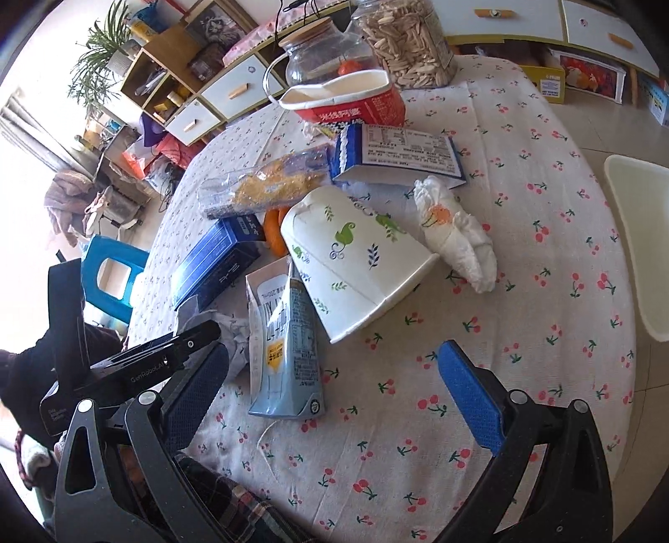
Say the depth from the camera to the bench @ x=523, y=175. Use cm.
15.9 cm

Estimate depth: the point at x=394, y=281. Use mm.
129 mm

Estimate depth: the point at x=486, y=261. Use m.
0.137 m

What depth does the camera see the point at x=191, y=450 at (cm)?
21.3 cm

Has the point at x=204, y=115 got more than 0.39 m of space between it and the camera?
yes

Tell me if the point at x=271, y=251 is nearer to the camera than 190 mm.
no

